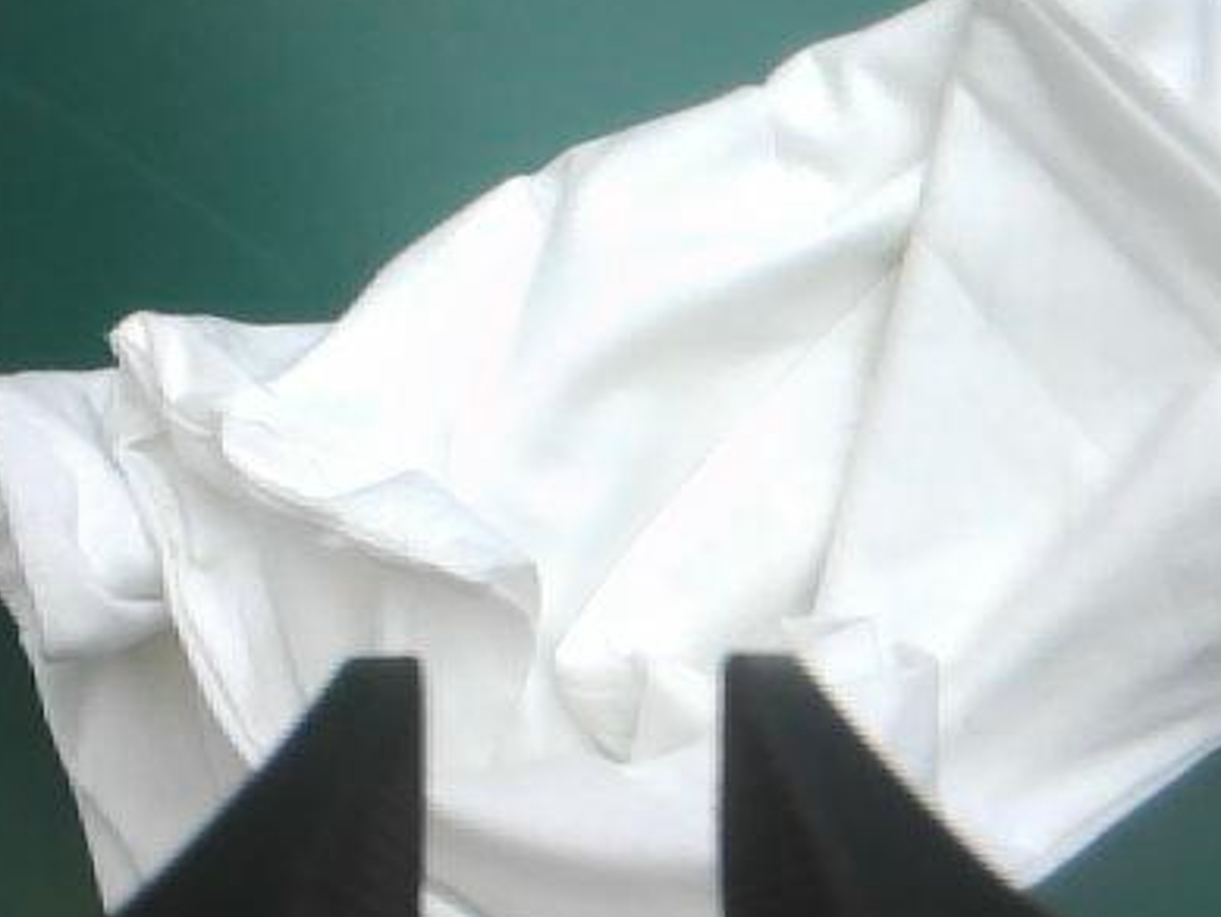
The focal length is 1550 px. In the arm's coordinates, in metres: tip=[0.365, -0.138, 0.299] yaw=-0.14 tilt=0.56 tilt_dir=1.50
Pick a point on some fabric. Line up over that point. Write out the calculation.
Fabric: at (962, 362)
Where the gripper would land: (622, 696)
Gap right in the image ≈ 0.077 m
Gap up in the image ≈ 0.069 m
Image right, in the arm's axes = (cos(yaw), sin(yaw)) = (cos(-0.14), sin(-0.14)) = (0.990, -0.140)
Image up, in the arm's axes = (-sin(yaw), cos(yaw)) = (0.140, 0.990)
Move = gap right * image right + gap up * image up = 0.077 * (0.990, -0.140) + 0.069 * (0.140, 0.990) = (0.086, 0.058) m
Target = tip + move = (0.365, -0.138) + (0.086, 0.058) = (0.451, -0.080) m
Length of the move = sqrt(0.086^2 + 0.058^2) = 0.104 m
Lined up before moving (within 0.02 m)? 0.104 >= 0.02, so no
